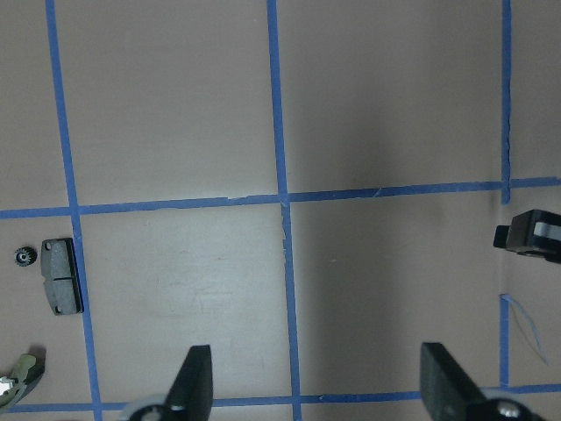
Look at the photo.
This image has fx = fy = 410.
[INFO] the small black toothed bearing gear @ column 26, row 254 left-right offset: 30.7 centimetres to the left
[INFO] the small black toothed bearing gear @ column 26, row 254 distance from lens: 46.3 centimetres
